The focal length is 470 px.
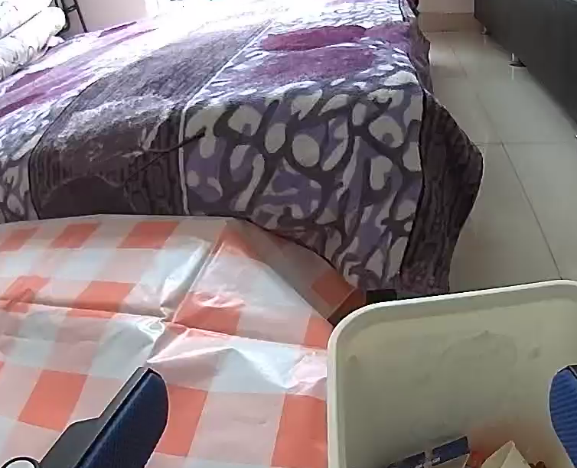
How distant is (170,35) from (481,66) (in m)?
1.176

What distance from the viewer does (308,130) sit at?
1.672 feet

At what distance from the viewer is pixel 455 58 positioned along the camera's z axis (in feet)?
5.843

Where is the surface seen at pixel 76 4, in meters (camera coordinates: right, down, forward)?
(-1.350, -1.390, 2.452)

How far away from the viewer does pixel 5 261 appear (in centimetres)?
52.3

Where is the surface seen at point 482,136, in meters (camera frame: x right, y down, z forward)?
(0.505, -0.262, 1.152)

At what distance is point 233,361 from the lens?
1.125ft

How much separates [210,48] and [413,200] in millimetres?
528

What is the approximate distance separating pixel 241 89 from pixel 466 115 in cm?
91.2

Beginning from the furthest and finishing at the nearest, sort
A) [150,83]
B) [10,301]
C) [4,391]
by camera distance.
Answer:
[150,83]
[10,301]
[4,391]

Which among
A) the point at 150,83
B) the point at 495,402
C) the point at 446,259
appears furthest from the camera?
the point at 150,83

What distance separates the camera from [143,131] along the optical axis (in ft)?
1.862

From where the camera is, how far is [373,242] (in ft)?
1.607

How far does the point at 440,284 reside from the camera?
0.537m

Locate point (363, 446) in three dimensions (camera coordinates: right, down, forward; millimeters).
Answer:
(66, 202, 413)

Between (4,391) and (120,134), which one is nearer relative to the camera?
(4,391)

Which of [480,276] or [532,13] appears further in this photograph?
[532,13]

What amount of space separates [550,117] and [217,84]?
40.30 inches

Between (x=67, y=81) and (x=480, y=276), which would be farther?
(x=67, y=81)

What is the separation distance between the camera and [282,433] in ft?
0.924

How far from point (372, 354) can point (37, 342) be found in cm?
30.6

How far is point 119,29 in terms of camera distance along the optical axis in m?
1.748

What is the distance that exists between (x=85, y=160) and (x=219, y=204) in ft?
0.676
